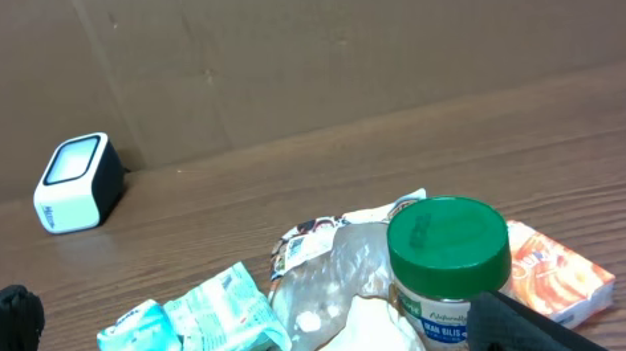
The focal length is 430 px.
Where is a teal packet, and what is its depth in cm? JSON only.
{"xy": [230, 329], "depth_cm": 30.0}
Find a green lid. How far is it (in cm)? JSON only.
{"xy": [447, 231], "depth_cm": 24.3}
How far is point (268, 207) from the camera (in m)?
0.479
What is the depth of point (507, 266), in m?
0.226
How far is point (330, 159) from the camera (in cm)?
53.3
